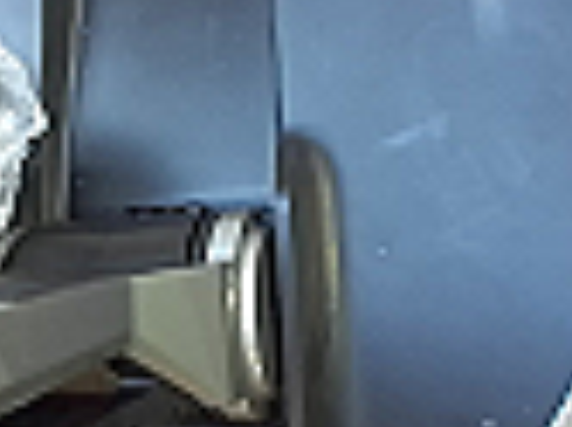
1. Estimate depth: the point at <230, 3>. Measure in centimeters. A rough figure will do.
around 46 cm
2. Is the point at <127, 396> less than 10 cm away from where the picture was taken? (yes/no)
no
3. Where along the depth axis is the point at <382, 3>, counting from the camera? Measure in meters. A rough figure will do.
around 0.41 m
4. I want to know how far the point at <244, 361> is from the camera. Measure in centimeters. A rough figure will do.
around 35 cm
